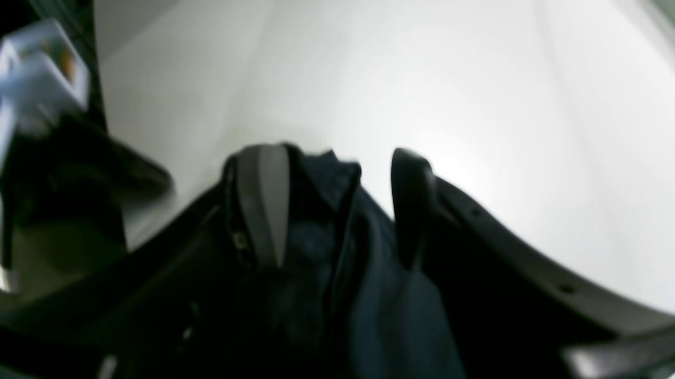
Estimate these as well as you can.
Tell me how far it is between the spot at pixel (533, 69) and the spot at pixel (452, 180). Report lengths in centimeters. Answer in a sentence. The real-world distance between the spot at pixel (533, 69) and the spot at pixel (452, 180) is approximately 17.6cm.
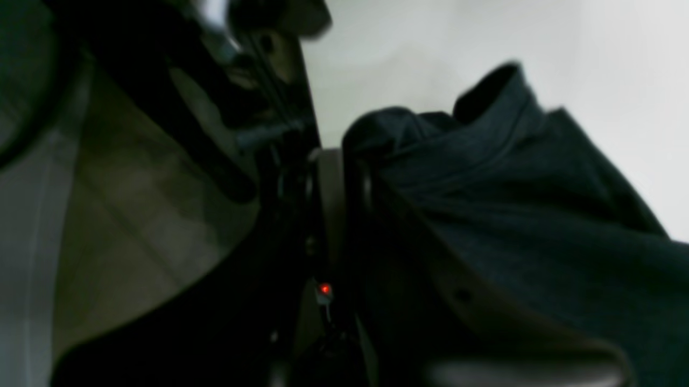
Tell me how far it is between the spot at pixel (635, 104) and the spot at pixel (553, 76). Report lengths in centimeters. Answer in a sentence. The real-world distance between the spot at pixel (635, 104) and the spot at pixel (553, 76) is approximately 5.6cm.
